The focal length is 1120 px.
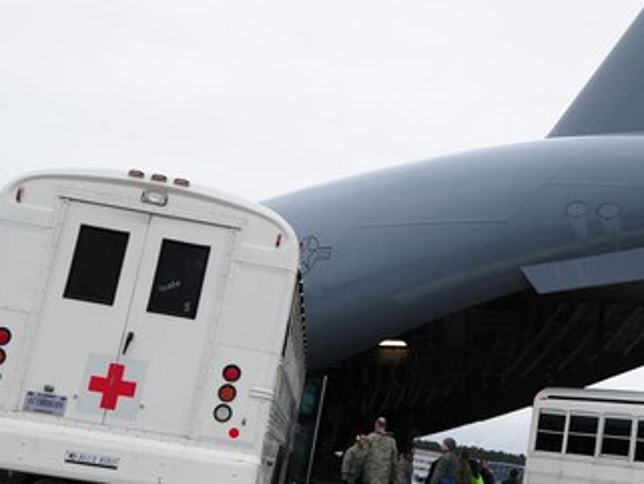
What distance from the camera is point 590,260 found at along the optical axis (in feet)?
44.0

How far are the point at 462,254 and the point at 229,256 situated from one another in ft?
20.3

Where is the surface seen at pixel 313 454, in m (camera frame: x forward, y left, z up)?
(20.08, 0.11, -3.77)

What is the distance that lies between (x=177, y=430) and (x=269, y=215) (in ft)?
6.01

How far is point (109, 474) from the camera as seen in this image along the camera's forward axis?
28.2 ft

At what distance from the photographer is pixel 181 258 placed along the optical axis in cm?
913

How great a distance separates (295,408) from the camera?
14.0 m

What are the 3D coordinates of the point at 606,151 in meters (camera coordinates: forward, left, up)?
(13.67, -3.57, 1.14)

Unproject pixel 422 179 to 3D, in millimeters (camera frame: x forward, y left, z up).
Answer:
(16023, -1452, 895)

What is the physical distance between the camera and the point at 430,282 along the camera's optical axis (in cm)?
1508

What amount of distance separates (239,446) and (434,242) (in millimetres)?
6857

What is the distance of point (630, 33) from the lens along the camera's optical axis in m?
15.0

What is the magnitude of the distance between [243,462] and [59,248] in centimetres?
223

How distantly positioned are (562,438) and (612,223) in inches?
145

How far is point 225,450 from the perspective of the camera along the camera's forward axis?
875 cm

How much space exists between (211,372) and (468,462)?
9.56 m

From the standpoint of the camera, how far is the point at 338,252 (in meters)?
16.6

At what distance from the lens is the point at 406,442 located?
20685 mm
